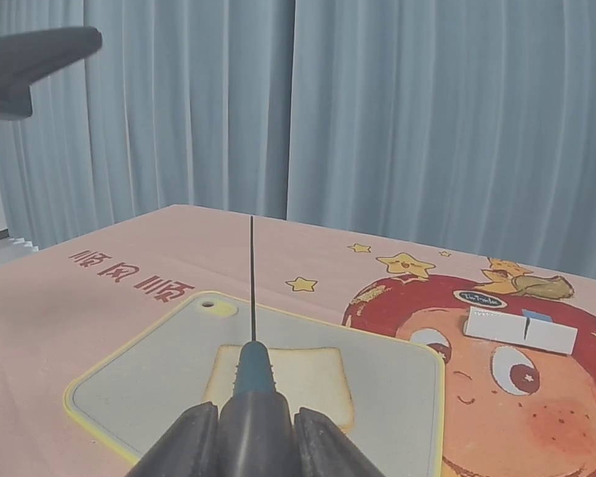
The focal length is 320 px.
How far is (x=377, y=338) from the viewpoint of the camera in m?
0.284

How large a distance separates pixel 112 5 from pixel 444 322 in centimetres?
181.7

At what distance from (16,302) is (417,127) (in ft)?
3.378

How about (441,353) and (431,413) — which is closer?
(431,413)

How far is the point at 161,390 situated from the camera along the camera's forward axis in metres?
0.206

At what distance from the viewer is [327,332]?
0.291 m

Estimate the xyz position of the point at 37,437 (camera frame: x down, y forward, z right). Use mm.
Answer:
(133, 146, -168)

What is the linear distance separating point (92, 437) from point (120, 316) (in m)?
0.151

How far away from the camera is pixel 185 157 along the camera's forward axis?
1.282m

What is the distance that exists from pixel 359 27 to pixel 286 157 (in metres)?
0.489

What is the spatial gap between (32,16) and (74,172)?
47.05 inches

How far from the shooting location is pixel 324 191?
1099 millimetres

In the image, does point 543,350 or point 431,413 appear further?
point 543,350

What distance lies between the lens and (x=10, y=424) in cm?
14.7

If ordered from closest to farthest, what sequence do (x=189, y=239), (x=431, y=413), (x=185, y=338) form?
(x=431, y=413)
(x=185, y=338)
(x=189, y=239)

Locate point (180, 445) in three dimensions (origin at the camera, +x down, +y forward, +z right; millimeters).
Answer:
(48, 62, -26)

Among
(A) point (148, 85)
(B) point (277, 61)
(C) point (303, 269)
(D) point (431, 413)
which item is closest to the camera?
(D) point (431, 413)

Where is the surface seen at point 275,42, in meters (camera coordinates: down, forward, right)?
(-0.655, 0.967, -0.061)

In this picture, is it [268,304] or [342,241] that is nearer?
[268,304]

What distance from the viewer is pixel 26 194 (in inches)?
77.32

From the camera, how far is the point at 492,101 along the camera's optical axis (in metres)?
0.817

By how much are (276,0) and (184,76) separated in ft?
1.552

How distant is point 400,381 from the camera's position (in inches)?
9.13
